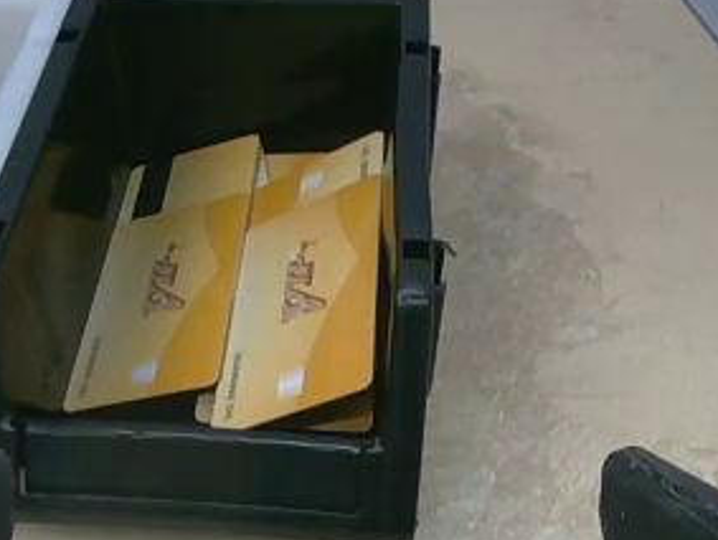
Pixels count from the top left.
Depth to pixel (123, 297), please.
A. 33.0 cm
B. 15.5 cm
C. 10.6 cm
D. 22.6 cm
A
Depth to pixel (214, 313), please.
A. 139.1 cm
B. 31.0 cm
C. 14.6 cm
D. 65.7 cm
B
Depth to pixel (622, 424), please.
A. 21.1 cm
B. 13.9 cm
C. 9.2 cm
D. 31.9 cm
D
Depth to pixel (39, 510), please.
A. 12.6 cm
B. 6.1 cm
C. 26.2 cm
C
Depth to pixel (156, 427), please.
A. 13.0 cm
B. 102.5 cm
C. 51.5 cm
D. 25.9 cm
D
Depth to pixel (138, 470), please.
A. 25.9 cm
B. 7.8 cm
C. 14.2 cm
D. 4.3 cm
A
